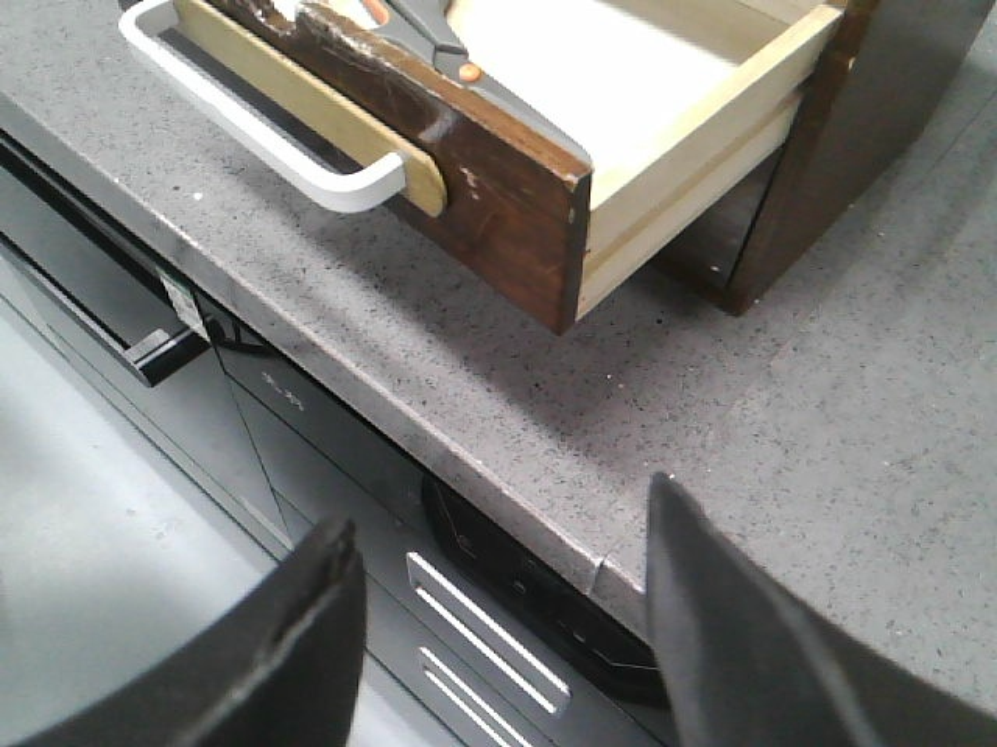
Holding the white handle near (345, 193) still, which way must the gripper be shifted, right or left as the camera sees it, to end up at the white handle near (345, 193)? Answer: left
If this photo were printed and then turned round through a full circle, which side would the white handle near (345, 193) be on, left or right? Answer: left
